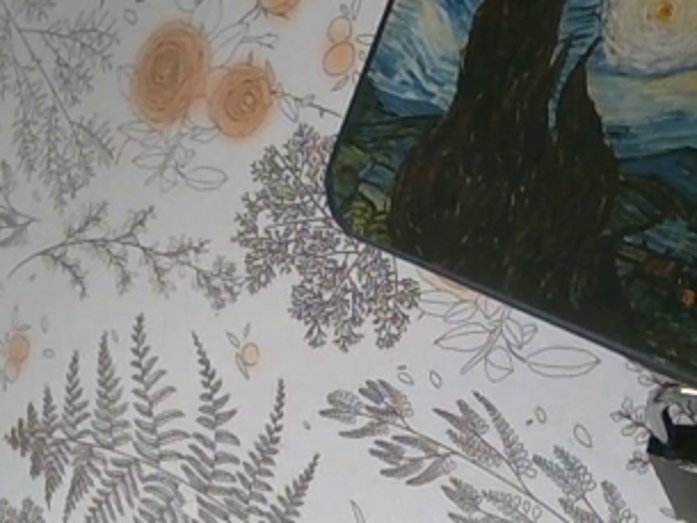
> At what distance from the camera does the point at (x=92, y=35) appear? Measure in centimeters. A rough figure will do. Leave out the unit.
38
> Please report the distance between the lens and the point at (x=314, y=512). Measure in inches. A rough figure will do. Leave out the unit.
11
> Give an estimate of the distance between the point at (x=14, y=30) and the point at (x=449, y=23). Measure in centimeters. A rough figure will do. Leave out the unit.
28
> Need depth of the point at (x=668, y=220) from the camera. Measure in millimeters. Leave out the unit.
152
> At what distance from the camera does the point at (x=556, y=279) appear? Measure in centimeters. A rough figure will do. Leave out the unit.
16
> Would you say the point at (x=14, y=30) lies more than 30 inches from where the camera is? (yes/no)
no
